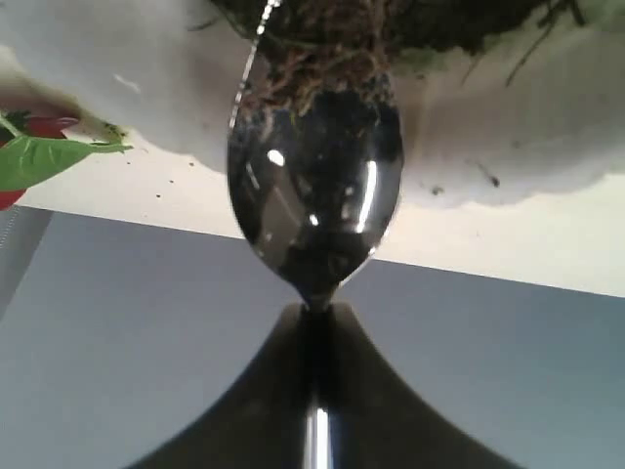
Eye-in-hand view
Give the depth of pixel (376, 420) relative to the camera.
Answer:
Close to 6.9 centimeters.
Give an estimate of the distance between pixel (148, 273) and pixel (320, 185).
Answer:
Close to 75.9 centimeters.
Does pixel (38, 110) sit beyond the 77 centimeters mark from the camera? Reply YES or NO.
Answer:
NO.
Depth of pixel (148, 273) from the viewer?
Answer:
80.3 centimeters from the camera.
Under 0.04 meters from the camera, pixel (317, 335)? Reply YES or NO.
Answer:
NO.
